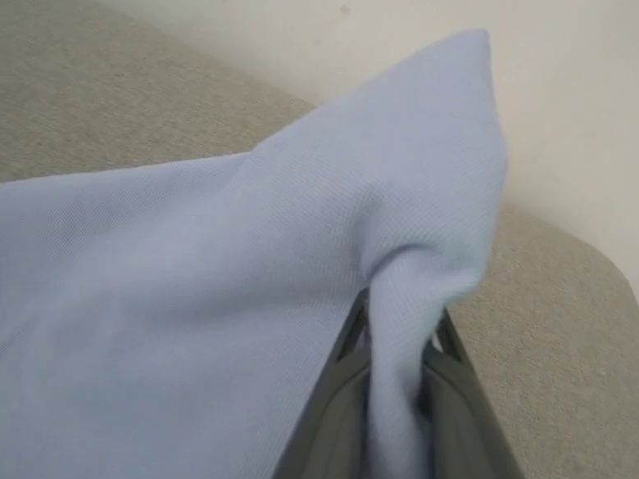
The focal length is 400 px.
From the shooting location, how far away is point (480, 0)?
36.1cm

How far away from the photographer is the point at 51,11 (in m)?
0.350

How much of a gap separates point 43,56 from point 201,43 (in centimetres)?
23.4

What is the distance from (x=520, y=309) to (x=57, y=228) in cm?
31.4

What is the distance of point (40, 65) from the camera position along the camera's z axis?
0.315 metres

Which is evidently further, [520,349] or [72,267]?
[520,349]

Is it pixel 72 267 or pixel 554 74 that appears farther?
pixel 554 74

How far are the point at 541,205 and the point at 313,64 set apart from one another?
353 mm

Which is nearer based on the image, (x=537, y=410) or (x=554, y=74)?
(x=537, y=410)

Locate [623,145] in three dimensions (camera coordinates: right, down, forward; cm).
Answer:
(34.7, -11.0, 40.8)

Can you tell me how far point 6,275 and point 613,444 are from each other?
403mm

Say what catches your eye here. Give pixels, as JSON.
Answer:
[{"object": "garment", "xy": [162, 281]}]

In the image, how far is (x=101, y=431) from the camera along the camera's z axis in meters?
0.171

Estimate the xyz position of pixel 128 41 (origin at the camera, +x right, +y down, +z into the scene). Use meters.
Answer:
(-0.151, -0.159, 0.356)

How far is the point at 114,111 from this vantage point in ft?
1.016

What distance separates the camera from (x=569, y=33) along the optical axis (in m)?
0.349

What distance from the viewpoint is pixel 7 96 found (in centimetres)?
29.2

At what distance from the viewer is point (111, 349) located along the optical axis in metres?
0.181
